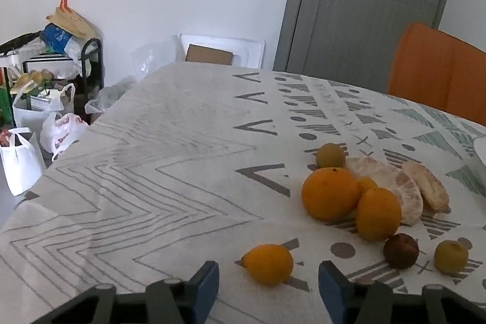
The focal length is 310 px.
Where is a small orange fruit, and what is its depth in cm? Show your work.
Pixel: (270, 264)
Edge pixels: (251, 276), (289, 251)
Size in the image = √((289 - 251)² + (276 - 251)²) = 45 px
True size ≈ 2.6 cm
Depth = focal length × true size / size in the image = 310 × 2.6 / 45 = 17.9 cm
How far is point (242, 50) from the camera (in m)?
1.528
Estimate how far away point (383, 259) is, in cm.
21.0
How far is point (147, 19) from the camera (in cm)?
139.5
